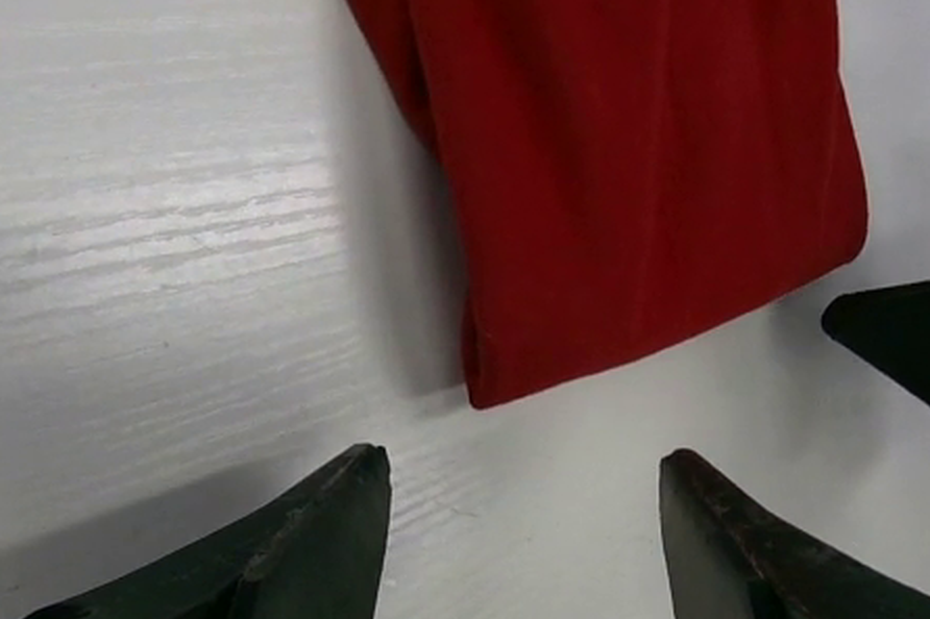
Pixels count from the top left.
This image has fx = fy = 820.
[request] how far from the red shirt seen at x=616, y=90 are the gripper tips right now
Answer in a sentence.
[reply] The gap between the jaw tips and the red shirt seen at x=616, y=90 is about 0.097 m.
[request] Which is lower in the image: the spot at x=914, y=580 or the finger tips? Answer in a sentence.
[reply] In the image, the spot at x=914, y=580 appears lower than the finger tips.
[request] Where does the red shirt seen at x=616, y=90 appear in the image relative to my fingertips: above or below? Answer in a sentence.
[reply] In the image, the red shirt seen at x=616, y=90 is above the fingertips.
